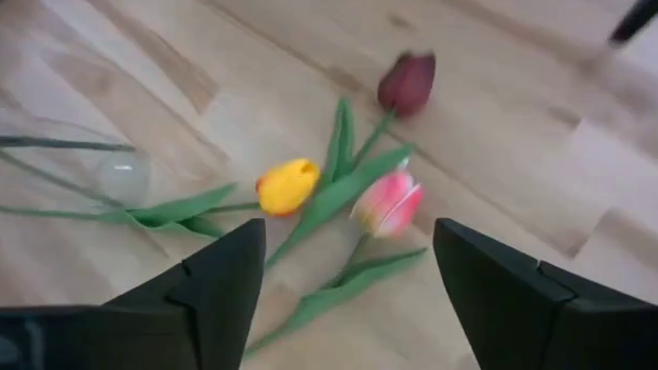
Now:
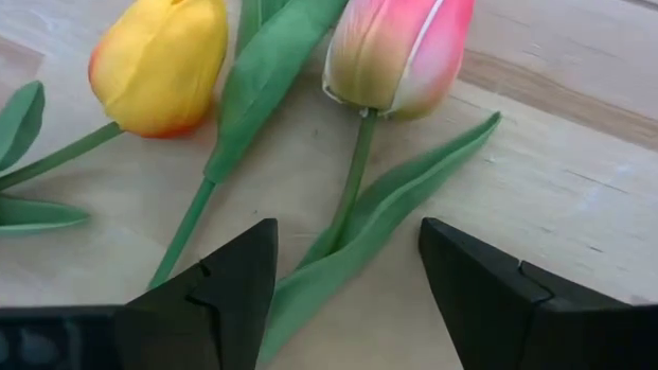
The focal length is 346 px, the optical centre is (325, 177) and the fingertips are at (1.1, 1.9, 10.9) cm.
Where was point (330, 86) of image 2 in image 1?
[352, 218]
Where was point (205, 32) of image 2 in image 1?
[308, 184]
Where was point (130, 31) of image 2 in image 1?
[280, 177]
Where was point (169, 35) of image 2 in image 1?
[295, 182]
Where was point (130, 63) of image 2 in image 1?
[276, 187]
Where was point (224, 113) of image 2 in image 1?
[305, 215]
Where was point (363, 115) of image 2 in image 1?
[362, 234]
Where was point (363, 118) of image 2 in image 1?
[362, 235]
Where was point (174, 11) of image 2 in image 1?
[300, 175]
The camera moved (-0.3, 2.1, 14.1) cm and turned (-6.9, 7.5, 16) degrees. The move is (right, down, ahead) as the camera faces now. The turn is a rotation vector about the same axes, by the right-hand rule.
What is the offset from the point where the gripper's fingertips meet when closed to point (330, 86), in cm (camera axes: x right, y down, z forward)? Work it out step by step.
Match in image 1: (352, 218)
Lens distortion: small
Corrected for the turn = (352, 218) rotated by (6.9, -7.5, -16) degrees = (312, 174)
Parallax in y = 174 - 86 = 88 px
Pixels from centre = 174 - 177 = -3 px
Depth = (focal length * move down - pixels from centre * move ahead) / parallax = (346 * 2.1 - (-3) * 14.1) / 88 = (726.6 - (-42.3)) / 88 = 768.9 / 88 = 8.7 cm
Right of the camera = (x - centre x) * depth / focal length = (330 - 325) * 8.7 / 346 = 0.1 cm
Down from the camera = (y - centre y) * depth / focal length = (86 - 177) * 8.7 / 346 = -2.3 cm
From the fingertips = (right, down, depth) - fingertips = (0.1, -2.3, 8.7) - (1.1, 1.9, 10.9) = (-1.0, -4.2, -2.2) cm
Between the fingers? no
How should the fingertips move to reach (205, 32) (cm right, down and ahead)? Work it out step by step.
Match in image 1: (308, 184)
Lens distortion: small
Corrected for the turn = (308, 184) rotated by (6.9, -7.5, -16) degrees = (259, 153)
Parallax in y = 153 - 32 = 121 px
Pixels from centre = 153 - 177 = -24 px
Depth = (focal length * move down - pixels from centre * move ahead) / parallax = (346 * 2.1 - (-24) * 14.1) / 121 = (726.6 - (-338.4)) / 121 = 1065 / 121 = 8.8 cm
Right of the camera = (x - centre x) * depth / focal length = (205 - 325) * 8.8 / 346 = -3.1 cm
Down from the camera = (y - centre y) * depth / focal length = (32 - 177) * 8.8 / 346 = -3.7 cm
From the fingertips = (right, down, depth) - fingertips = (-3.1, -3.7, 8.8) - (1.1, 1.9, 10.9) = (-4.2, -5.6, -2.1) cm
Between the fingers? no
